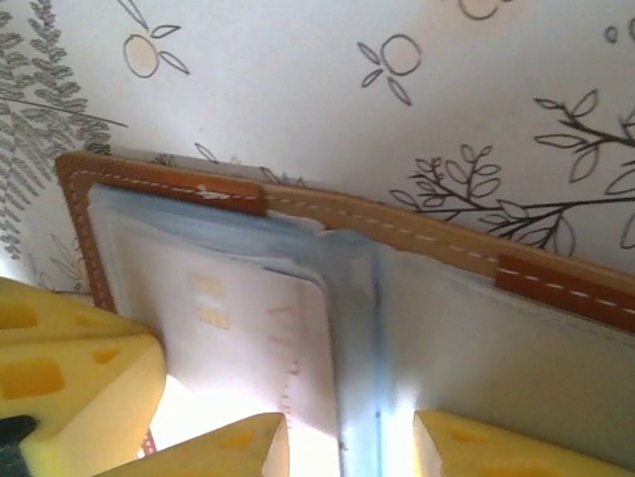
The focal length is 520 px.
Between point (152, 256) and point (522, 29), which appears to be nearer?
point (522, 29)

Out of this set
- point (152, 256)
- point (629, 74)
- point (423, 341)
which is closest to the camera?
point (629, 74)

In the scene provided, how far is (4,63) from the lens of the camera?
0.395 feet

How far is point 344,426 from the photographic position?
0.311ft

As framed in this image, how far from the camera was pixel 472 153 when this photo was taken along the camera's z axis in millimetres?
72

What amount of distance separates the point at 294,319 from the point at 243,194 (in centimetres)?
2.4

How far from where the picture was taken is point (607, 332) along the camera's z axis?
0.065 meters

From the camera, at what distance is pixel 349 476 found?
0.099 metres

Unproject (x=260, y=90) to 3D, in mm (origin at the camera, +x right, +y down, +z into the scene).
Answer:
(-10, -25, 87)

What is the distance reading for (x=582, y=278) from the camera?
66 mm

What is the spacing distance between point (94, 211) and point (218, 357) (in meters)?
0.042

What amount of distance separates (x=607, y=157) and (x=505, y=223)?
0.054 ft

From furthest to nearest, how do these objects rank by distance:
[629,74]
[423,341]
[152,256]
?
[152,256], [423,341], [629,74]

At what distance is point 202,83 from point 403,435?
0.241 ft

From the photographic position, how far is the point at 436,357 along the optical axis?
0.082m

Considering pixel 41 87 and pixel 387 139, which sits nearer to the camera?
pixel 387 139

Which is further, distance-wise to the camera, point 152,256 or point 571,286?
point 152,256

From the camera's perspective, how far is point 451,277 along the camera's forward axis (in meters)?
0.075

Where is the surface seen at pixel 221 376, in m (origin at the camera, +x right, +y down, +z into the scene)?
(-0.020, 0.029, 0.108)

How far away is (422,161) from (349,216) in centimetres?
1.5

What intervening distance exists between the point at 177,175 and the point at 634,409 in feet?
0.281

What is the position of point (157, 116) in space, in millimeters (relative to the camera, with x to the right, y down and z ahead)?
(-31, -24, 102)

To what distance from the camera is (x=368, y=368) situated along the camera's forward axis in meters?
0.089
